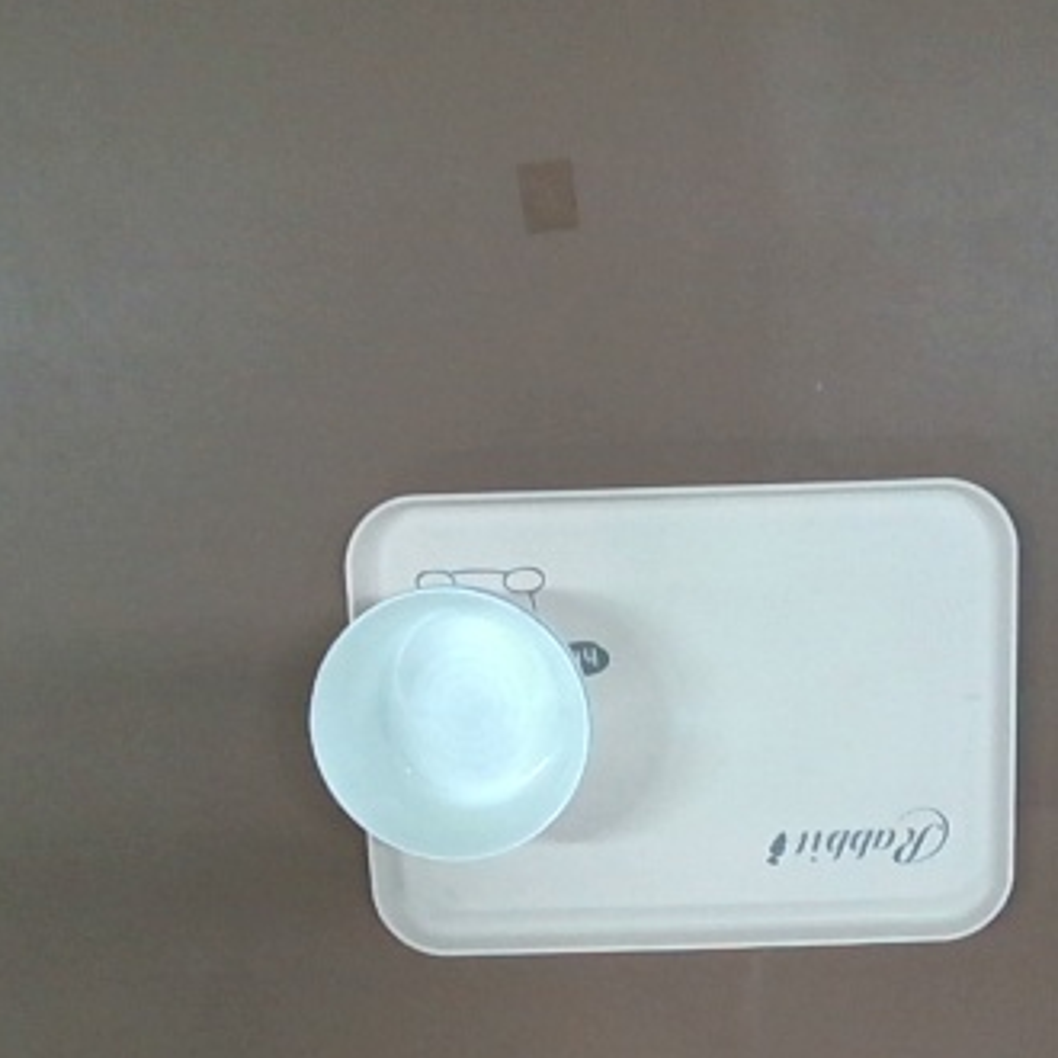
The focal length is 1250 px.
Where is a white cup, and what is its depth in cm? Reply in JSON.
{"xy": [447, 706], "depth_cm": 57.0}
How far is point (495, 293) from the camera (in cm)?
55.3
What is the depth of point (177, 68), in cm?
53.6
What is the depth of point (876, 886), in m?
0.599
